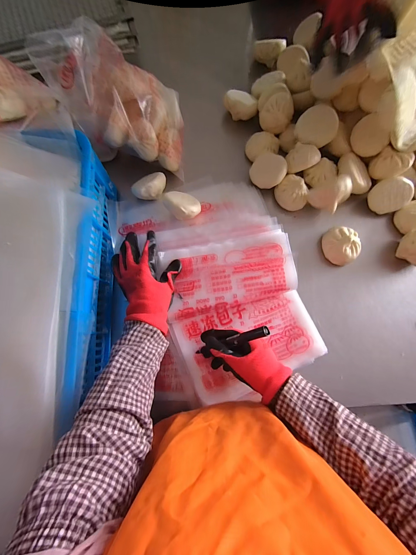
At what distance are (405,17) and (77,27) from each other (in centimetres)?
50.9

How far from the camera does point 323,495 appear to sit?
0.21 meters

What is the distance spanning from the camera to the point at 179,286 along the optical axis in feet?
1.50

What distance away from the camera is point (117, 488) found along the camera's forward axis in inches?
9.57

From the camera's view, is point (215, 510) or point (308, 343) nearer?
point (215, 510)

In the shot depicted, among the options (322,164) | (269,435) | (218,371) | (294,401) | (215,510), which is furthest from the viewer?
(322,164)

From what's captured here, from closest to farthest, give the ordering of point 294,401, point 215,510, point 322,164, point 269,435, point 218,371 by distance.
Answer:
point 215,510, point 269,435, point 294,401, point 218,371, point 322,164

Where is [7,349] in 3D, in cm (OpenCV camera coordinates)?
(-27.4, 9.8, 33.1)

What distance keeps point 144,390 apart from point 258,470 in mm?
168

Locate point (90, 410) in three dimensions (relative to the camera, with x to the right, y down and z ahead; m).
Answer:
(-0.140, 0.159, 0.288)

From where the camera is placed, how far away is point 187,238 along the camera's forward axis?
492 millimetres

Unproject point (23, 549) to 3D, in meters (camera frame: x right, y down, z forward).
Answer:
(-0.140, 0.207, 0.183)

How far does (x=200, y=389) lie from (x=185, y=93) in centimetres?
194.7

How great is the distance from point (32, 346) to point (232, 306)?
327 mm

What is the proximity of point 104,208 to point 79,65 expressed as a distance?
22.8 cm

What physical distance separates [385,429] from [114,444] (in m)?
1.45

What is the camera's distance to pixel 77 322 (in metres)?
0.35

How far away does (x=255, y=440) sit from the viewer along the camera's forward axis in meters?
0.29

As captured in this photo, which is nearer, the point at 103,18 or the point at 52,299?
the point at 52,299

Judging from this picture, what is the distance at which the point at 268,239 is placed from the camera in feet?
1.58

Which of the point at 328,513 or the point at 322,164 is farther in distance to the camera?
the point at 322,164

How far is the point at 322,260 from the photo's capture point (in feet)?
1.70

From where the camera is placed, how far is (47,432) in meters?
0.31
